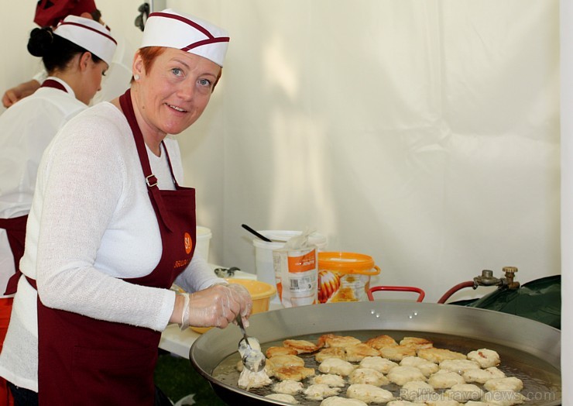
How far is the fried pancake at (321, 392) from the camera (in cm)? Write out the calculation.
Edge pixels: (303, 392), (338, 392)
True size ≈ 10.0 cm
Size in pixels = 338 − 303 = 35 px
Focal length ≈ 660 px
Distance from the camera = focal length × true size ÷ size in pixels = 660 × 10.0 ÷ 35 = 188.6 cm
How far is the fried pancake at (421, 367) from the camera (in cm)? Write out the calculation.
Edge pixels: (403, 357), (435, 372)
True size ≈ 10.9 cm
Size in pixels = √((435 − 403)² + (372 − 357)²) = 35 px
Distance from the camera = focal length × true size ÷ size in pixels = 660 × 10.9 ÷ 35 = 205.5 cm
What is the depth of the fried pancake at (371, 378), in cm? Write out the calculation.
Edge pixels: (349, 376), (388, 380)
True size ≈ 11.8 cm
Size in pixels = √((388 − 349)² + (380 − 376)²) = 39 px
Distance from the camera = focal length × true size ÷ size in pixels = 660 × 11.8 ÷ 39 = 199.7 cm
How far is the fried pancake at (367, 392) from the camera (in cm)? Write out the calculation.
Edge pixels: (348, 387), (391, 400)
True size ≈ 12.7 cm
Size in pixels = √((391 − 348)² + (400 − 387)²) = 45 px
Distance from the camera = focal length × true size ÷ size in pixels = 660 × 12.7 ÷ 45 = 186.3 cm
